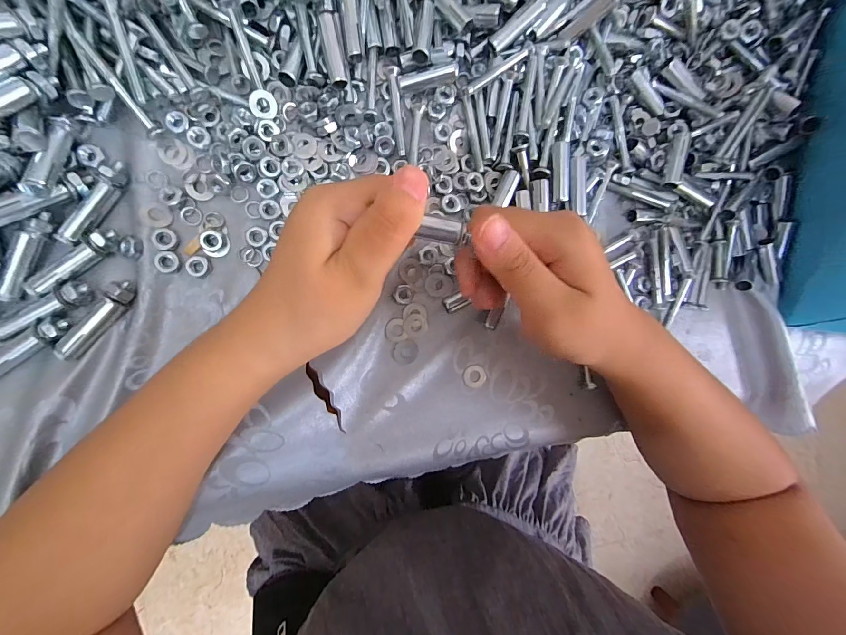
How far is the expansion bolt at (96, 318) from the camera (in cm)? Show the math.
Edges: (133, 282), (62, 359)
Real span ≈ 6.2 cm
Span in the image = √((133 - 62)² + (359 - 282)²) = 105 px
Focal length ≈ 360 px
Distance from the camera = focal length · real span / span in the image = 360 · 6.2 / 105 = 21.3 cm
